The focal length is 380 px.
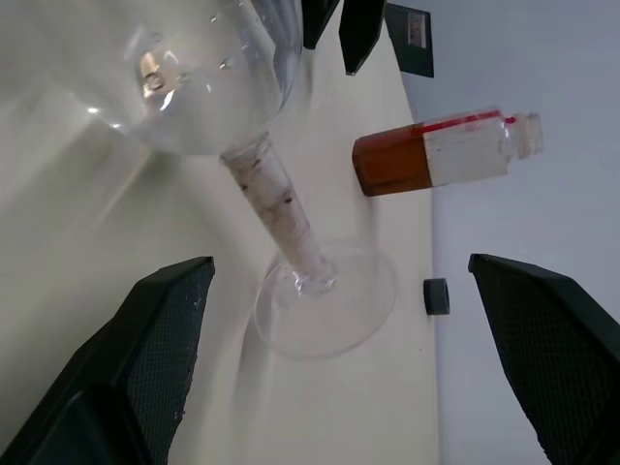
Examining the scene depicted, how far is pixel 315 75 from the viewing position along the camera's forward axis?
1.016ft

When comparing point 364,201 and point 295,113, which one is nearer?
point 295,113

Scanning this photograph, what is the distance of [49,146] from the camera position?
10.3 centimetres

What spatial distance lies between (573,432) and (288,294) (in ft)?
0.506

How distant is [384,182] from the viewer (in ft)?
1.235

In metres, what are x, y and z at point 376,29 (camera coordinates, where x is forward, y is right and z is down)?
(0.245, 0.046, -0.131)

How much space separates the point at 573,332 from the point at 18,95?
0.135 metres

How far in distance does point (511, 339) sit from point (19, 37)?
14.4cm

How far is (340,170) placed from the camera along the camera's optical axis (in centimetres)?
33.3

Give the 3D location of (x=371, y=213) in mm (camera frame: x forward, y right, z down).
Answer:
(404, 70, -20)

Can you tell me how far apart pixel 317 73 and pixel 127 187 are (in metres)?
0.236

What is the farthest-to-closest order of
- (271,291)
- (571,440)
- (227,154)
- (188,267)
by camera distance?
(271,291)
(227,154)
(188,267)
(571,440)

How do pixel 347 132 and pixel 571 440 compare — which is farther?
pixel 347 132

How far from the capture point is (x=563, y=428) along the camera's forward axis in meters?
0.066

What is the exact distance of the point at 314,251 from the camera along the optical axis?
0.596 feet

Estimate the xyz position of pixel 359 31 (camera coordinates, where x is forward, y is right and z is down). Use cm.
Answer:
(24.8, 3.6, -13.2)

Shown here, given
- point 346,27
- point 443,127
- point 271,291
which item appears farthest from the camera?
point 443,127

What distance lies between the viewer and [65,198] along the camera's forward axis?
0.345 feet

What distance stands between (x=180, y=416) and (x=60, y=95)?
0.093m

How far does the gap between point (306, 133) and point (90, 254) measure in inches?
7.60

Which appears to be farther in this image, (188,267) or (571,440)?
(188,267)

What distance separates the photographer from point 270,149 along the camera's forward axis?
12.4 centimetres

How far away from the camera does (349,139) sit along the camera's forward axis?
0.370 metres
